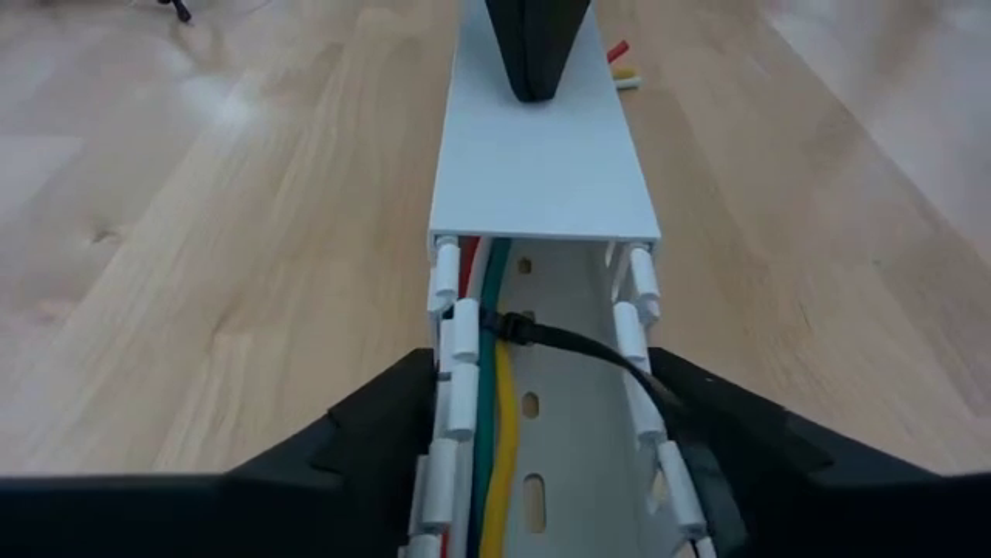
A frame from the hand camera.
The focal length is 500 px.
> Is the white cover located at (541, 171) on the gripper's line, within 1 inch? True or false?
false
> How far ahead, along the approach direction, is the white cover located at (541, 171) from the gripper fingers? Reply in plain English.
For the fingertips to be even with the white cover located at (541, 171), the arm must advance 1.0 inches.
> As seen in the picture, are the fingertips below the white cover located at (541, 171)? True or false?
True.
